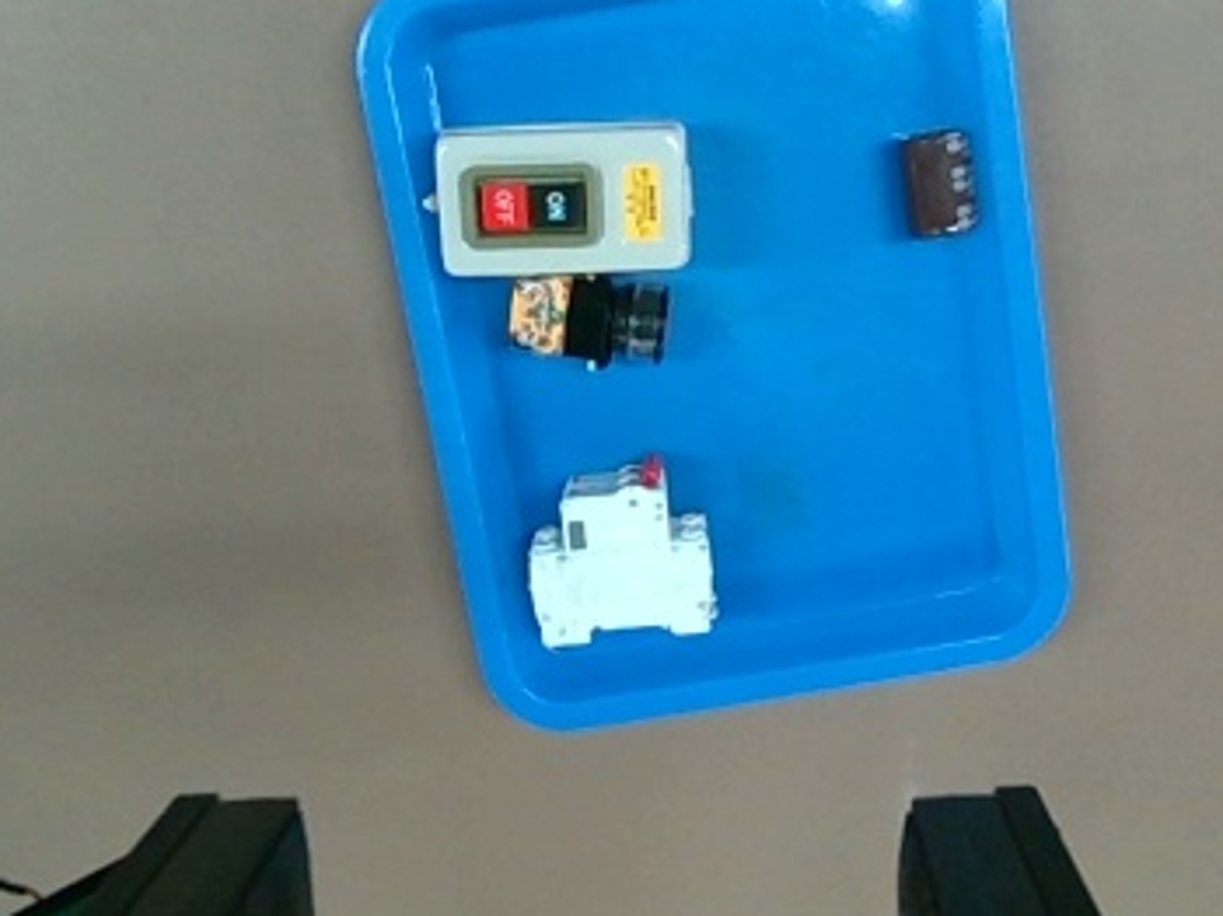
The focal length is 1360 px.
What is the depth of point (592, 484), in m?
0.595
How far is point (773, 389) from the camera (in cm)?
60.2
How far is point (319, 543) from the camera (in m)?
0.613
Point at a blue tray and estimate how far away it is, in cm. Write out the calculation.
Position in the image: (847, 400)
Edges: (416, 365), (1034, 265)
Apparent size = √((1034 − 416)² + (365 − 265)²) = 626 px
Actual size ≈ 26.2 cm
Depth = focal length × actual size / apparent size = 1360 × 26.2 / 626 = 56.9 cm
